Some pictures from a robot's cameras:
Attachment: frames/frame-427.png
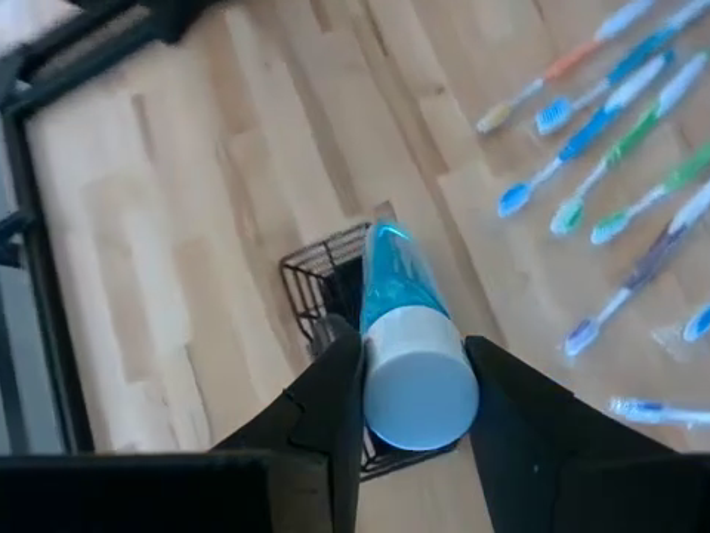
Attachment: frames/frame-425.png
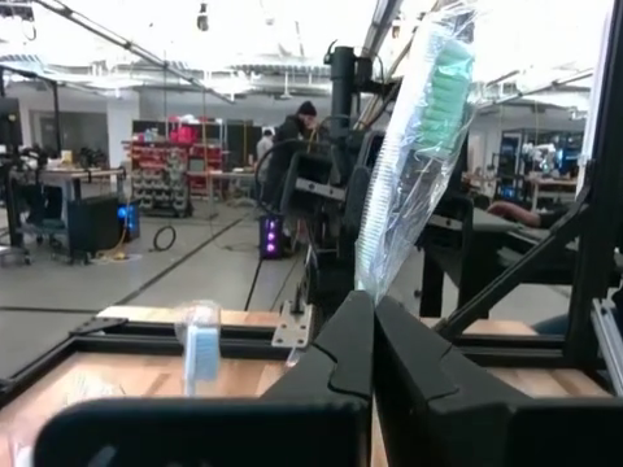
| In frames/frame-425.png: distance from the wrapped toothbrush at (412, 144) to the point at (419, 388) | 77 millimeters. |
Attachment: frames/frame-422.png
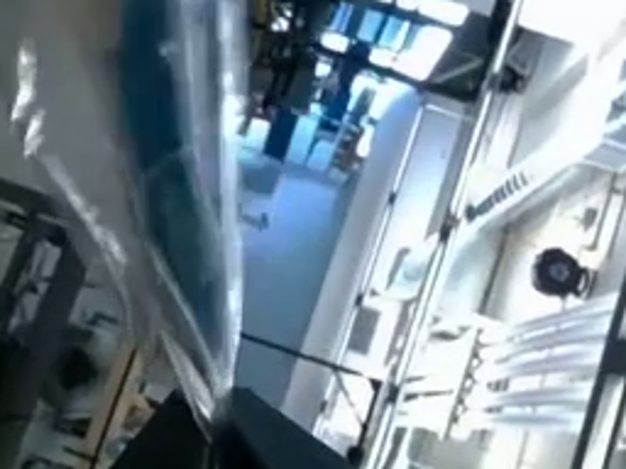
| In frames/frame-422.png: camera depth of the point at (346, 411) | 4427 millimeters. |
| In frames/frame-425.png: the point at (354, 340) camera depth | 77 millimeters. |
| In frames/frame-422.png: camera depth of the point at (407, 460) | 4404 millimeters. |
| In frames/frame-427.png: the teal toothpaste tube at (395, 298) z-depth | 116 millimeters. |
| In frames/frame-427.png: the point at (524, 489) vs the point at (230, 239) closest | The point at (524, 489). |
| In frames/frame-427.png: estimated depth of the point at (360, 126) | 449 millimeters. |
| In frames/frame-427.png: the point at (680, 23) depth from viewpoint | 402 millimeters. |
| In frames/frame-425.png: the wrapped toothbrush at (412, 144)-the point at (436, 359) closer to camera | The point at (436, 359). |
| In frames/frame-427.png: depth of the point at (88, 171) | 530 millimeters. |
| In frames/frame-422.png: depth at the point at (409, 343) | 4503 millimeters. |
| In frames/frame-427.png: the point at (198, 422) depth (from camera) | 448 millimeters. |
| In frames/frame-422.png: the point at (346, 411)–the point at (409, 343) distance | 509 millimeters. |
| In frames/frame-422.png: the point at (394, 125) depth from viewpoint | 4630 millimeters. |
